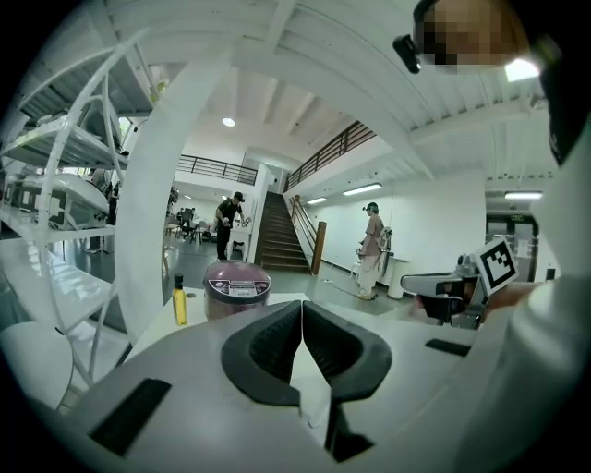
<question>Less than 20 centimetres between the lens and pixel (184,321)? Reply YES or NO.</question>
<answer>NO</answer>
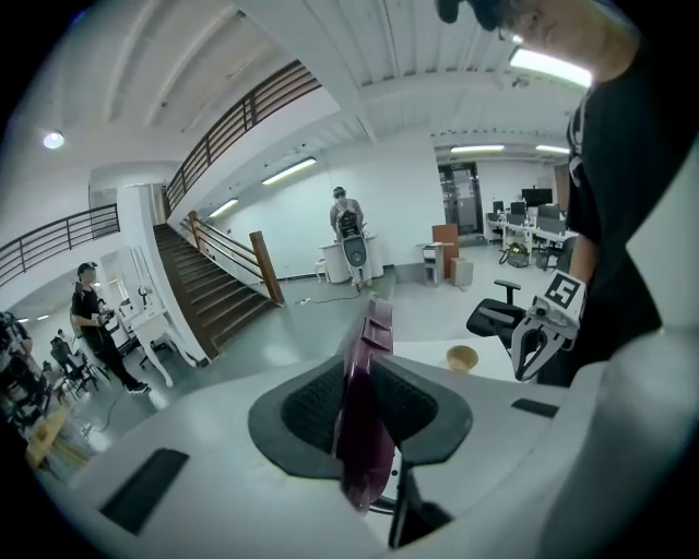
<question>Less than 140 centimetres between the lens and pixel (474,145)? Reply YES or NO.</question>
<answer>NO</answer>
